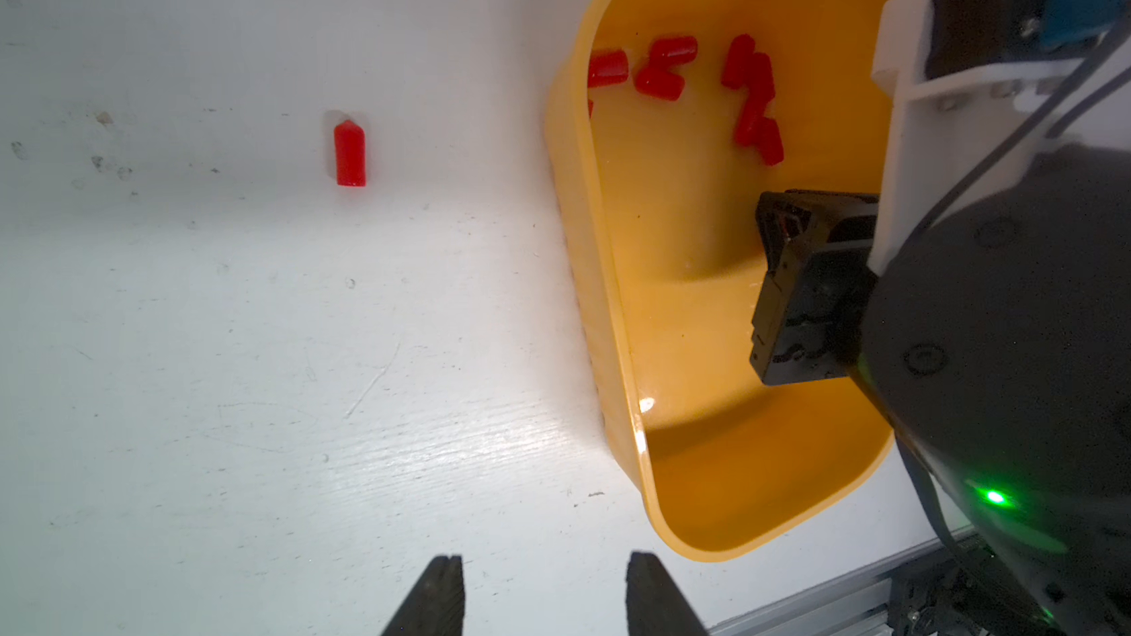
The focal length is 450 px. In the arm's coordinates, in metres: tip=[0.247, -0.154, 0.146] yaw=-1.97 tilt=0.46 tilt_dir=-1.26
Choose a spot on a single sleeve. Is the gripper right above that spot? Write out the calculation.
Single sleeve: at (351, 152)
Spot straight below the gripper: (451, 383)
Error right in the picture ≈ -0.037 m
Error up in the picture ≈ 0.098 m
Picture right, in the arm's axes = (cos(yaw), sin(yaw)) = (cos(-1.97), sin(-1.97)) = (-0.389, -0.921)
Picture up, in the arm's axes = (-sin(yaw), cos(yaw)) = (0.921, -0.389)
Move = error right × picture right + error up × picture up = -0.037 × (-0.389, -0.921) + 0.098 × (0.921, -0.389) = (0.105, -0.004) m
Target = tip + move = (0.247, -0.154) + (0.105, -0.004) = (0.352, -0.158) m
Length of the move = √(0.105² + (-0.004)²) = 0.105 m
Lined up (within 0.02 m)? 0.105 ≥ 0.02, so no
